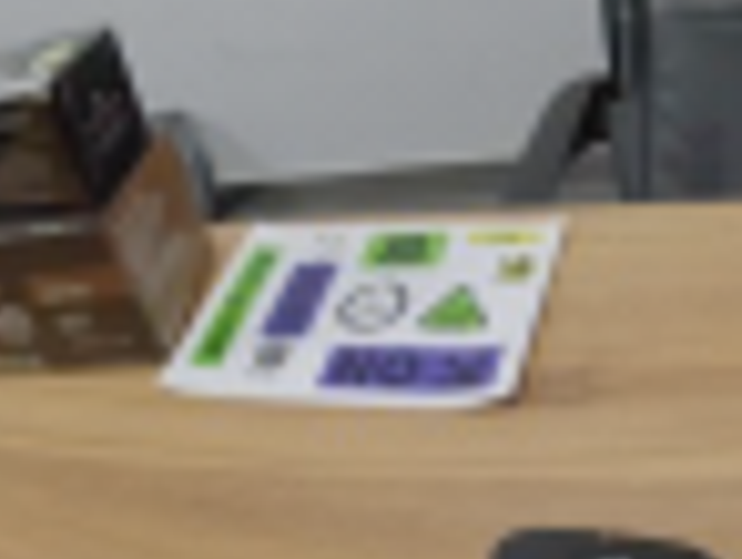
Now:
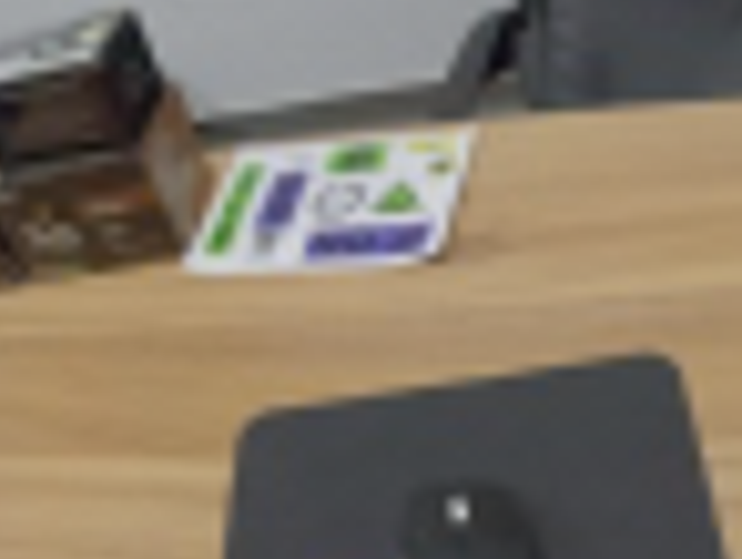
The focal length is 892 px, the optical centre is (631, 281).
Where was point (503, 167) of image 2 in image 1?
[601, 276]
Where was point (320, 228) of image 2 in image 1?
[346, 344]
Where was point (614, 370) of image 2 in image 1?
out of view
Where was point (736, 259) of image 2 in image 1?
out of view
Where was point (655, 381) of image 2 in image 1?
out of view
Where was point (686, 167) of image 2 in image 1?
out of view
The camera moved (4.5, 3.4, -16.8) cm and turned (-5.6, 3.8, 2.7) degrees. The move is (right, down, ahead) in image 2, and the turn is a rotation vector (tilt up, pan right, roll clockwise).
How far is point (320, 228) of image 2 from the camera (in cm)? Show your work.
Match in image 1: (346, 344)
Lens distortion: too large to triangulate
Depth ≈ 59.9 cm
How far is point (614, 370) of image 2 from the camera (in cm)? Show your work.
Match in image 1: out of view, so can't triangulate
Depth ≈ 49.6 cm
